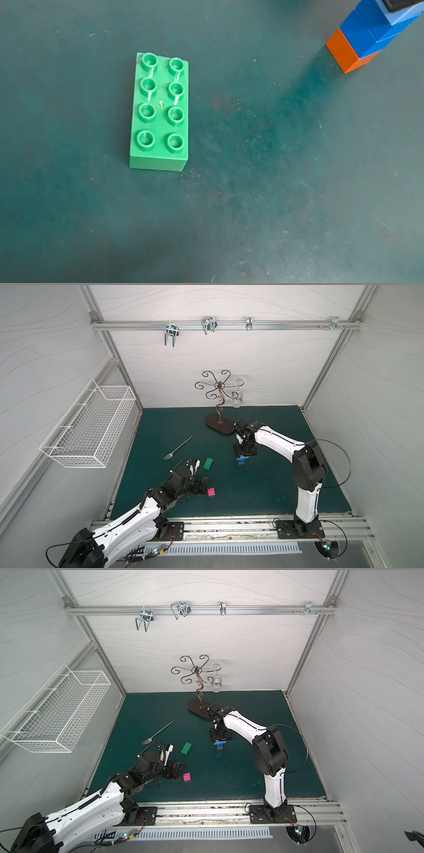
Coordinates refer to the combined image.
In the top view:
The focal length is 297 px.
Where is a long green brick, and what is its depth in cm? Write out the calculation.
Position in the image: (159, 113)
Endpoints: (158, 170), (166, 56)
Apparent span = √((166 − 158)² + (170 − 56)²) = 114 px
True span ≈ 6.6 cm
Depth = focal length × true span / apparent span = 297 × 6.6 / 114 = 17.2 cm
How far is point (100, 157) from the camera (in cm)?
16.9
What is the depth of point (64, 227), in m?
0.152
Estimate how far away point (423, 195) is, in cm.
23.5
